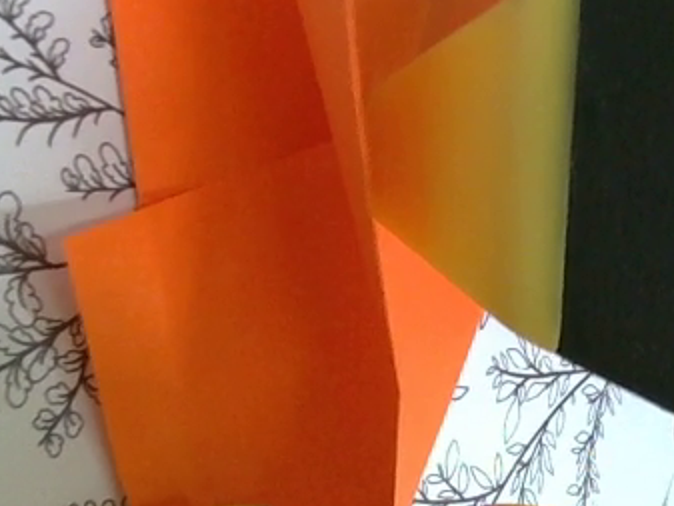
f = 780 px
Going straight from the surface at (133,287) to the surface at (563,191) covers 51 millimetres.
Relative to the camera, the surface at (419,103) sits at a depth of 87 millimetres.
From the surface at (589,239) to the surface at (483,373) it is 78 millimetres.
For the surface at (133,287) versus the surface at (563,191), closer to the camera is the surface at (563,191).
